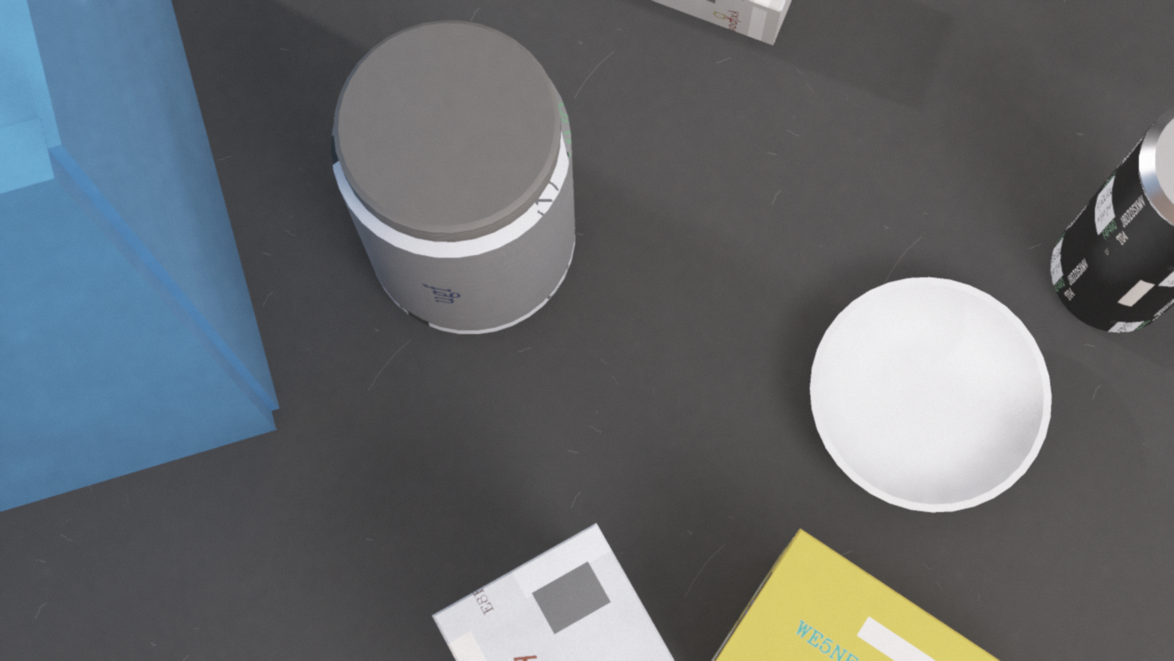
Question: Find which of the spot at pixel (566, 273) and the spot at pixel (449, 211) lies farther from the camera.
Answer: The spot at pixel (566, 273) is deeper.

Question: I want to know how far the jar at (458, 174) is from the bowl at (931, 394).
Answer: Approximately 0.233 m.

Question: Does the camera see the jar at (458, 174) from a shorter distance than the bowl at (931, 394)?
Answer: Yep.

Question: Let me check the distance from the spot at pixel (1066, 600) to the spot at pixel (1013, 296).
Answer: It comes to 0.129 m.

Question: How far is the spot at pixel (566, 273) located from the spot at pixel (449, 211)?
Answer: The distance is about 0.134 m.

Question: dist the spot at pixel (434, 610) to the spot at pixel (939, 288)?
Answer: approx 0.245 m

Question: If I'm looking through this camera, how far away is the spot at pixel (1066, 600)?
Answer: Looks like 0.705 m.

Question: Tell which is farther away: the spot at pixel (939, 288) or the spot at pixel (898, 632).
Answer: It's the spot at pixel (939, 288).

